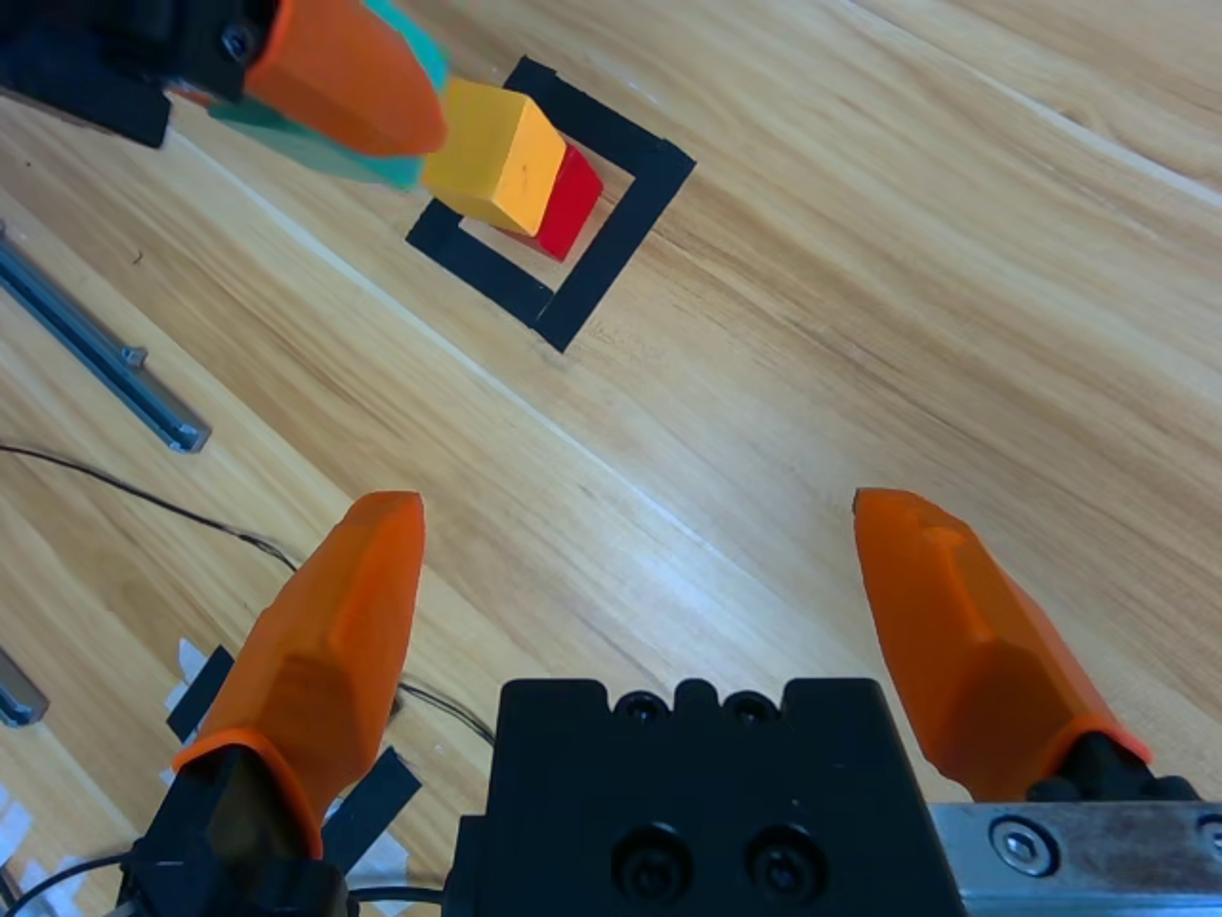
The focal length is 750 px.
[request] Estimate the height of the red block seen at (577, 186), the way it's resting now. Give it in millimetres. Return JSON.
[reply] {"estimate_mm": 41}
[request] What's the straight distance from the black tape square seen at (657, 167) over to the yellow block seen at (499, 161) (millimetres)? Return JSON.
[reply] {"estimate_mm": 94}
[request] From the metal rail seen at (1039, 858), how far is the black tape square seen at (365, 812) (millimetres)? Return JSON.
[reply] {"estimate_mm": 356}
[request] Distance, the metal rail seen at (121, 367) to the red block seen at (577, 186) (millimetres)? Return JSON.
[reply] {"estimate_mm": 266}
